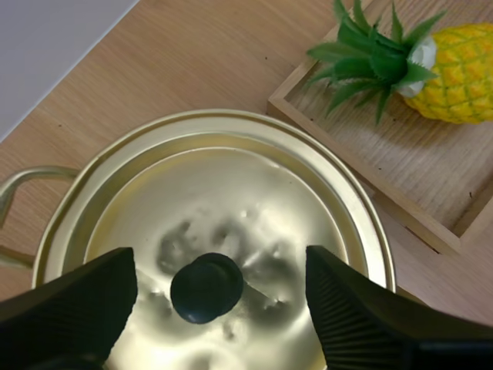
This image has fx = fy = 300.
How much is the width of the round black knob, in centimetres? 3.3
